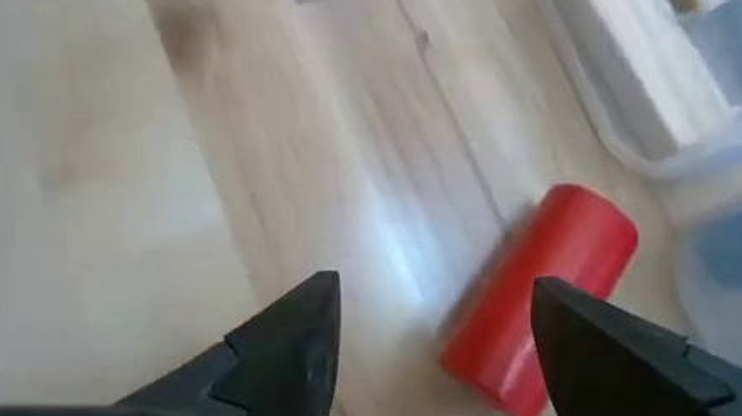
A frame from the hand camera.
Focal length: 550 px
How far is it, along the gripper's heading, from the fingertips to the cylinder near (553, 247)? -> 3.2 cm.
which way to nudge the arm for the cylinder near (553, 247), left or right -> Right.
